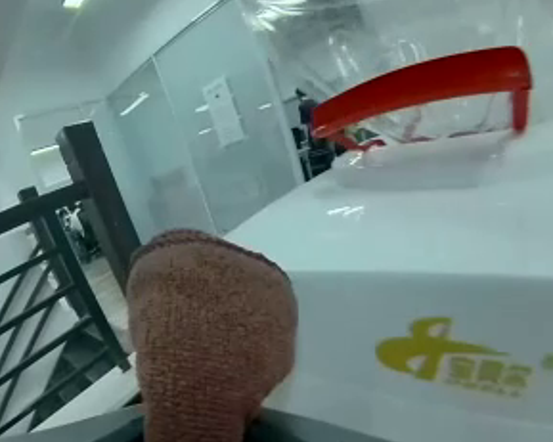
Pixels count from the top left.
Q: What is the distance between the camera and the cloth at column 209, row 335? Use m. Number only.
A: 0.073
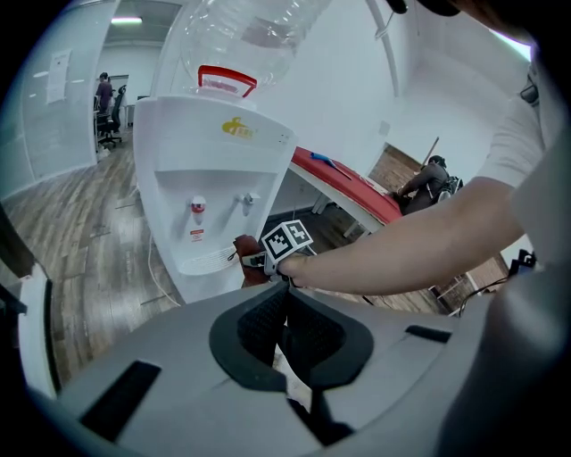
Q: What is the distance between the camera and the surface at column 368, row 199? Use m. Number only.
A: 0.434
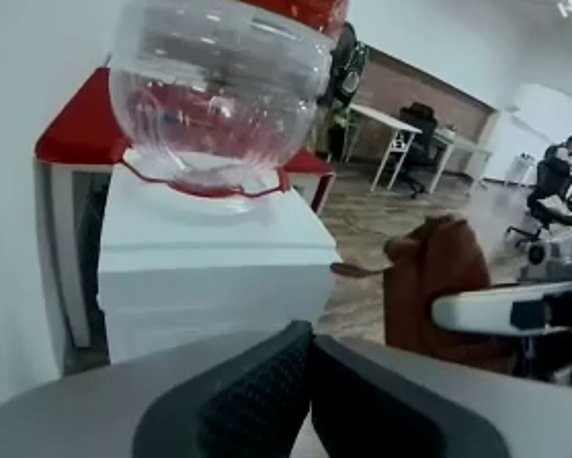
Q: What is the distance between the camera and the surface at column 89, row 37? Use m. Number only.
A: 0.965
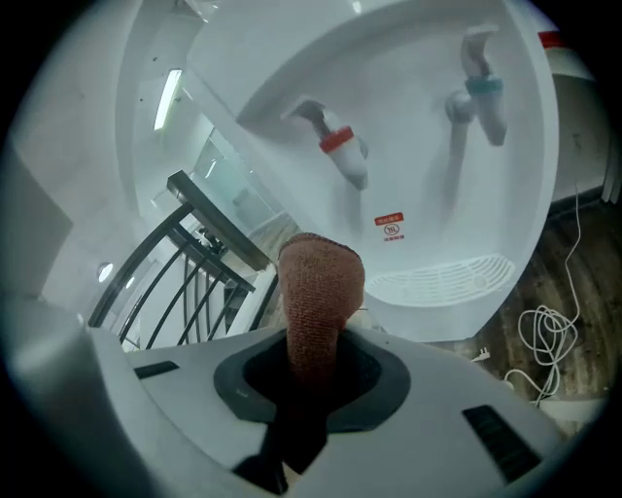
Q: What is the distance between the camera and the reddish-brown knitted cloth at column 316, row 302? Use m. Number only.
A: 0.079
